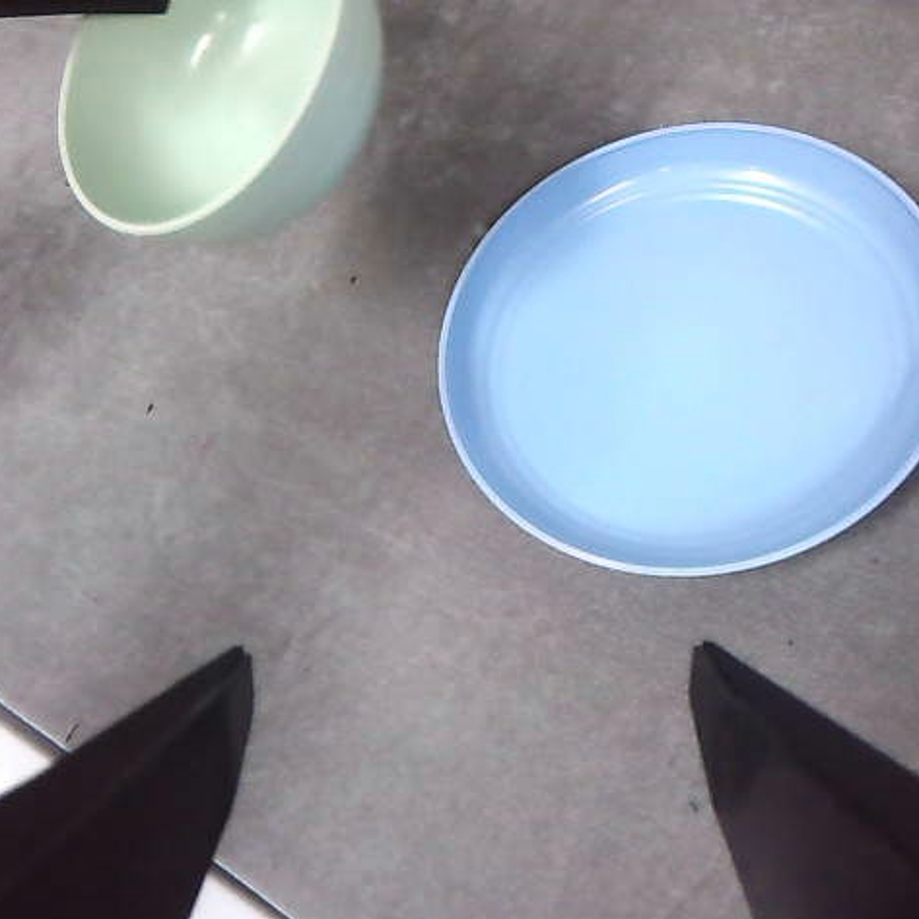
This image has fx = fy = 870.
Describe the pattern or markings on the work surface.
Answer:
The grey surface has a mottled, cloudy look with a few small dark specks.
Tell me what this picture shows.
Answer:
Two dark gripper fingers reach over a mottled grey surface holding a shallow blue dish and a tilted pale green bowl.
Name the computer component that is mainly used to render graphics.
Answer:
The graphics card (GPU)
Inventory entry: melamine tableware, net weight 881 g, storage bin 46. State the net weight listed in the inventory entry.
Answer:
881 g
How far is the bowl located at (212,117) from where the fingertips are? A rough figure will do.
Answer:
12 inches
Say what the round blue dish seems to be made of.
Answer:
Glossy plastic, it seems
